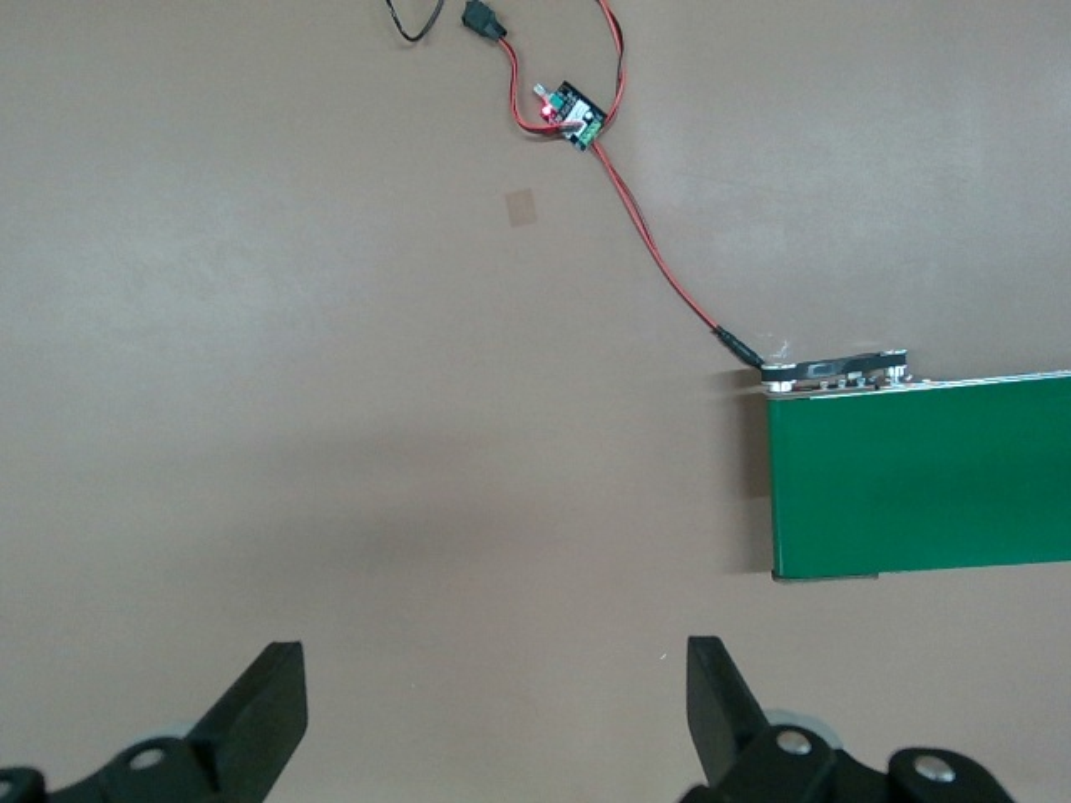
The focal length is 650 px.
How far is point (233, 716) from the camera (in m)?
0.117
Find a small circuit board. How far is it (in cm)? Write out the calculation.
Position in the image: (566, 107)
Opposite edges: (537, 84), (596, 136)
Size in pixels = √((596 − 537)² + (136 − 84)²) = 79 px
True size ≈ 6.7 cm
Distance = focal length × true size / size in pixels = 650 × 6.7 / 79 = 55.1 cm
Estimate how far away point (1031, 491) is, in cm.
50.1
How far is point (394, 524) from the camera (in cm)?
61.8
